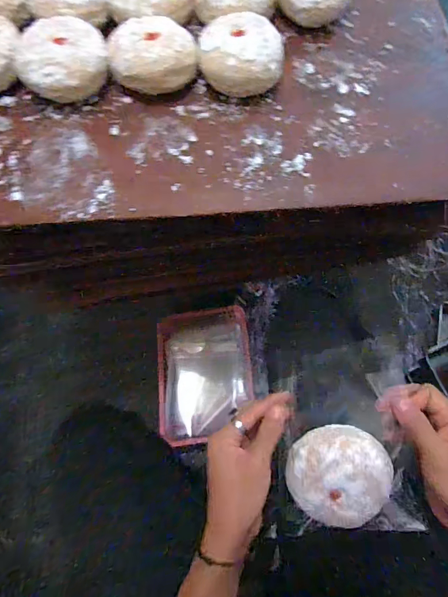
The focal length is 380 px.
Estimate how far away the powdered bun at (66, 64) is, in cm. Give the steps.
Opposite edges: (14, 59), (107, 59)
True size ≈ 9.5 cm
Size in the image = 107 − 14 = 93 px
Distance = focal length × true size ÷ size in the image = 380 × 9.5 ÷ 93 = 38.8 cm
